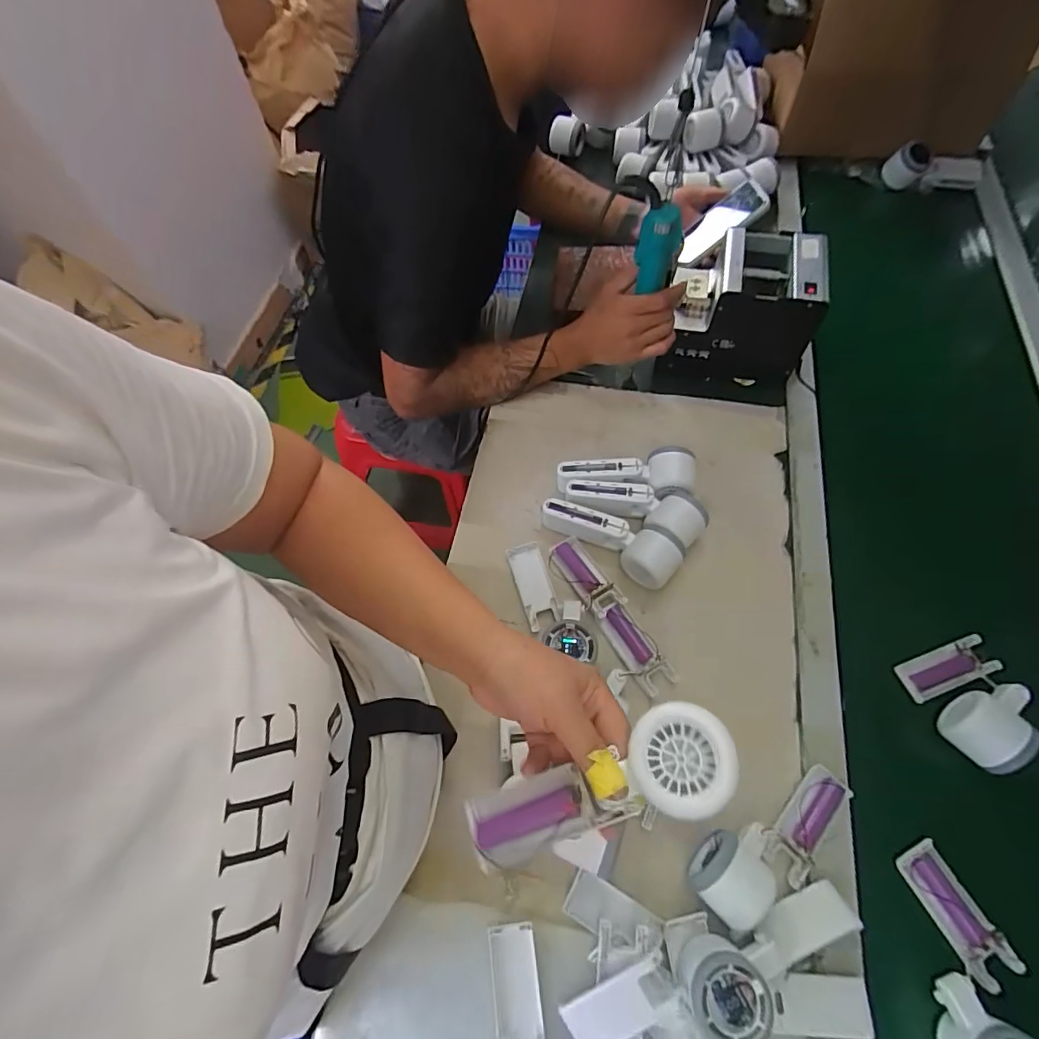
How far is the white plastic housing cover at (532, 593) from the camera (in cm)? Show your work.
Edges: (512, 549), (539, 632)
Physical span: about 10.2 cm
Span in the image = sqrt((539 - 512)^2 + (632 - 549)^2) = 87 px
Focal length: about 520 px
Depth = focal length * physical span / span in the image = 520 * 10.2 / 87 = 61.0 cm
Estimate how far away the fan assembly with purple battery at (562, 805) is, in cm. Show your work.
Edges: (466, 818), (735, 748)
Physical span: about 16.4 cm
Span in the image = sqrt((735 - 466)^2 + (818 - 748)^2) = 278 px
Depth = focal length * physical span / span in the image = 520 * 16.4 / 278 = 30.7 cm
